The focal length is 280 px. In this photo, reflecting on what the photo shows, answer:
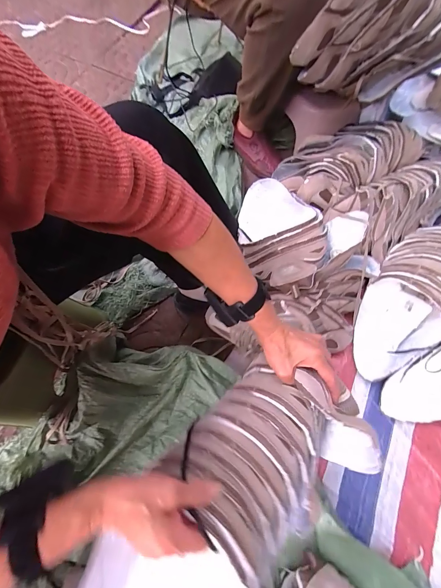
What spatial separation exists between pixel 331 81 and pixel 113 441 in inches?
35.82

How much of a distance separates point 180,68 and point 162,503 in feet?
4.264

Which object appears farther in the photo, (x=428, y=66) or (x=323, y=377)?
(x=428, y=66)

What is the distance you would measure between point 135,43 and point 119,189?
1.218 m

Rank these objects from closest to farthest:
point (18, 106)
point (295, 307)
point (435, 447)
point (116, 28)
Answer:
1. point (18, 106)
2. point (295, 307)
3. point (435, 447)
4. point (116, 28)

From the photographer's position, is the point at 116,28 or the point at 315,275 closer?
the point at 315,275

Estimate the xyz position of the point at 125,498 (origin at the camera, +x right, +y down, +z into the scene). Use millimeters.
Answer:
(-94, 201, 282)

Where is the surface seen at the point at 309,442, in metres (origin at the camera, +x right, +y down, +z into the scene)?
(0.118, 0.197, 0.381)

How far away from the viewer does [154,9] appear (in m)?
1.103

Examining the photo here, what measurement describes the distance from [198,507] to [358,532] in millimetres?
441

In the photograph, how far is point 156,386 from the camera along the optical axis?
2.104 feet

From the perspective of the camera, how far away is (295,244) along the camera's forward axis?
53.4cm

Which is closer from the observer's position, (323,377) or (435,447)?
(323,377)

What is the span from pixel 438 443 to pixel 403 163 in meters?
0.684

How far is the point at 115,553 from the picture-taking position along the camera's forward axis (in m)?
0.348

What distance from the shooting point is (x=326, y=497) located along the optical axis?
0.576 m

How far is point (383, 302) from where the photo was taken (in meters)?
0.640

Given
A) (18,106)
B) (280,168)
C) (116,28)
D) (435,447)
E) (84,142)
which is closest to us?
(18,106)

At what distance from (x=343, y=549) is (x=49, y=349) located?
625 millimetres

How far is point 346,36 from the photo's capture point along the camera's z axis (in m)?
0.533

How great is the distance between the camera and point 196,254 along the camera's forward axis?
0.337 metres

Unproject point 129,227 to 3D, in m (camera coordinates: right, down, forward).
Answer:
(-0.092, -0.067, 0.282)

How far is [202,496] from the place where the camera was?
0.318 metres
